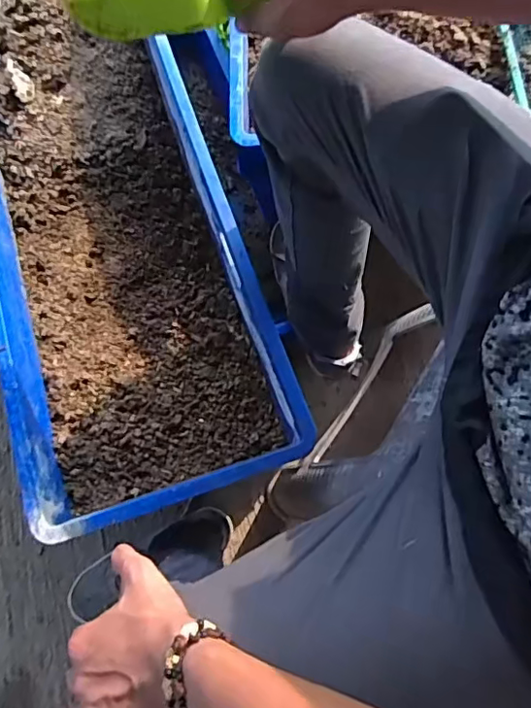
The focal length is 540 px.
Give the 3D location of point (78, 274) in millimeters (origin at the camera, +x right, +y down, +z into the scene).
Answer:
(-294, -125, 821)

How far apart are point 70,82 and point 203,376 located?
0.552 m

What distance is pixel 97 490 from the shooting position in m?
0.716

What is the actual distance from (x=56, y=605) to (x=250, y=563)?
59.3 cm

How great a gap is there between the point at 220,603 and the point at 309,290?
1.335ft

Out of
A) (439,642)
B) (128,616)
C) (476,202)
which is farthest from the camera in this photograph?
(476,202)

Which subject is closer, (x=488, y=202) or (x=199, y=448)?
(x=488, y=202)

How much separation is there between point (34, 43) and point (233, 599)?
899 millimetres

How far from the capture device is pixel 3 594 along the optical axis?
87.0 centimetres

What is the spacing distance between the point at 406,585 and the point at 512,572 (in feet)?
0.237

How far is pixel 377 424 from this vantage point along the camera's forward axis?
98.4 cm

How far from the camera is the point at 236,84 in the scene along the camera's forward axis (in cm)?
76.8

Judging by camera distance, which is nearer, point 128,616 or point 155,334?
point 128,616

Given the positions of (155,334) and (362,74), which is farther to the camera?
(155,334)

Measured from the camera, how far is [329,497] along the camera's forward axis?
0.649 m

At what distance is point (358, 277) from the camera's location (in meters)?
0.689

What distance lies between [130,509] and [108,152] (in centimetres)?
58.0

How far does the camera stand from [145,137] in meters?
0.872

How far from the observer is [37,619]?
0.871m

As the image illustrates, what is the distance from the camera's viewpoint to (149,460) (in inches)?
28.70

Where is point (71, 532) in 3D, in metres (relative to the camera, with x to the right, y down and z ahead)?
(-0.213, 0.193, 0.598)

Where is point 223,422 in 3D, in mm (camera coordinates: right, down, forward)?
(-59, 91, 744)

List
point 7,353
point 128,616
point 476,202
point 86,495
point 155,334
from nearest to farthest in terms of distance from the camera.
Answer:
point 128,616 → point 476,202 → point 7,353 → point 86,495 → point 155,334
